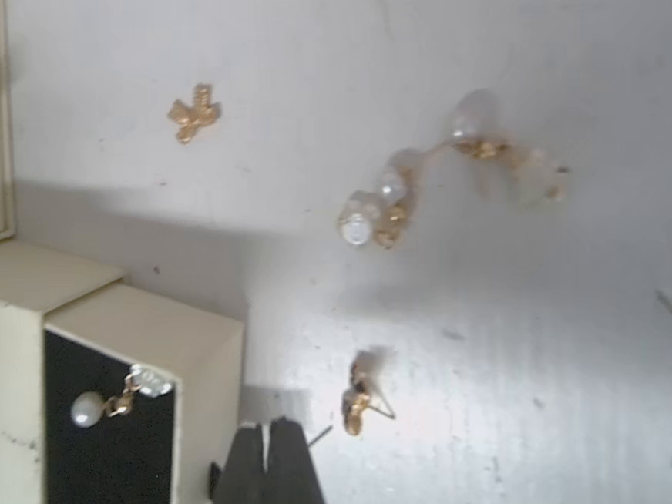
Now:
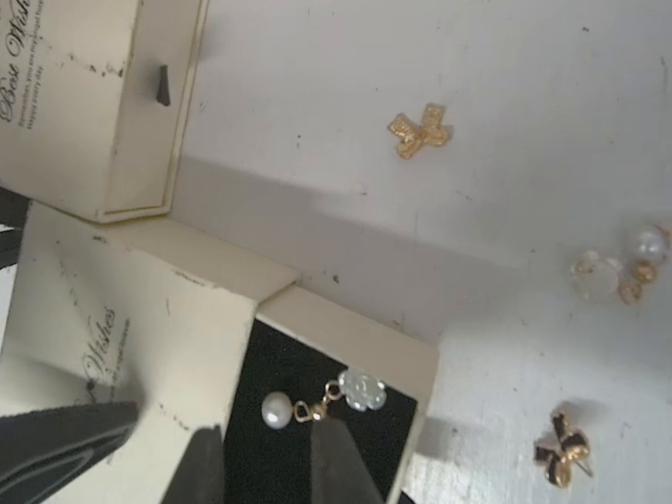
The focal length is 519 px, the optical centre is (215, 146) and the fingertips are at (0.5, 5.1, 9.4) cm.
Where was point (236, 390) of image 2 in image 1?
[44, 398]
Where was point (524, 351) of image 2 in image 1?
[319, 308]
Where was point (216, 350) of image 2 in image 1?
[20, 364]
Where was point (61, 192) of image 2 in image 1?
out of view
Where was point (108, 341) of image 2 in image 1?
out of view
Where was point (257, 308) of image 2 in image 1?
[45, 319]
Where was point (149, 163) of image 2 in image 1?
out of view
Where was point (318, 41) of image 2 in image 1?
[100, 43]
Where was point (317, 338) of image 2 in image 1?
[99, 338]
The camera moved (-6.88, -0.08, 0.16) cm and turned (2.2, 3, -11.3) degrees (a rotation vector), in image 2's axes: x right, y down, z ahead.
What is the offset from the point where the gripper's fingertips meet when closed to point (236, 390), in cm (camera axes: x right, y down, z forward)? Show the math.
Match in image 1: (44, 398)
Lens distortion: small
Without the rotation = (44, 398) rotated by (-2.2, -3, 11.3) degrees = (-40, 386)
Parallax in x = -40 - 236 = -276 px
Pixels from centre = -40 - 215 = -255 px
Depth = (focal length × move right - pixels from centre × move ahead) / parallax = (519 × (-6.88) - (-255) × 0.16) / (-276) = (-3570.72 - (-40.8)) / (-276) = -3529.92 / (-276) = 12.8 cm
Right of the camera ≈ 0.5 cm
Down from the camera ≈ 5.6 cm
From the fingertips = (right, down, depth) - fingertips = (0.5, 5.6, 12.8) - (0.5, 5.1, 9.4) = (0.0, 0.5, 3.4) cm
Would closing now pinch that exact spot? no
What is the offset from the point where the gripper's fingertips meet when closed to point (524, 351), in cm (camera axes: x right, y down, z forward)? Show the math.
Match in image 1: (319, 308)
Lens distortion: small
Without the rotation = (319, 308) rotated by (-2.2, -3, 11.3) degrees = (257, 343)
Parallax in x = 257 - 524 = -267 px
Pixels from centre = 257 - 215 = 42 px
Depth = (focal length × move right - pixels from centre × move ahead) / parallax = (519 × (-6.88) - 42 × 0.16) / (-267) = (-3570.72 - 6.72) / (-267) = -3577.44 / (-267) = 13.4 cm
Right of the camera ≈ 8.0 cm
Down from the camera ≈ 4.9 cm
From the fingertips = (right, down, depth) - fingertips = (8.0, 4.9, 13.4) - (0.5, 5.1, 9.4) = (7.5, -0.2, 4.0) cm
Would closing now pinch that exact spot? no
